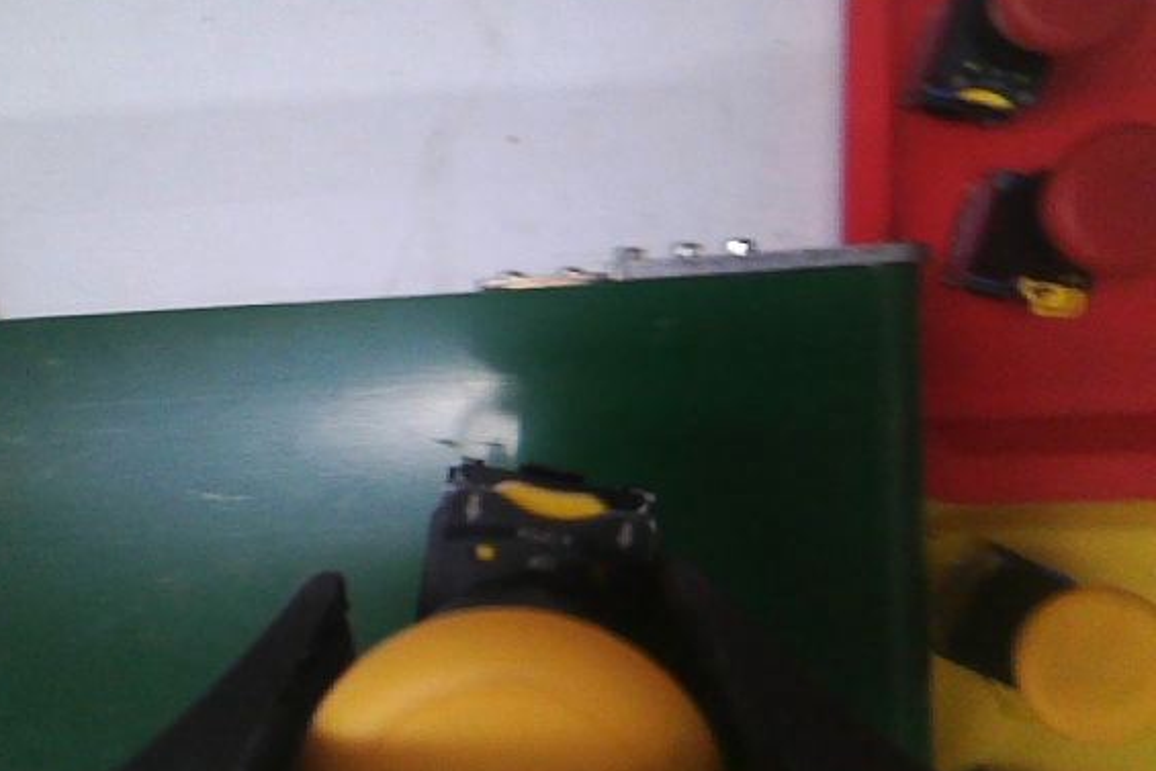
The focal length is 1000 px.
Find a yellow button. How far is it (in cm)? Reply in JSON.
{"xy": [1085, 647], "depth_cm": 23.8}
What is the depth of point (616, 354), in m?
0.25
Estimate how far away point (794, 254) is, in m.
0.25
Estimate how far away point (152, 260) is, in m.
0.33
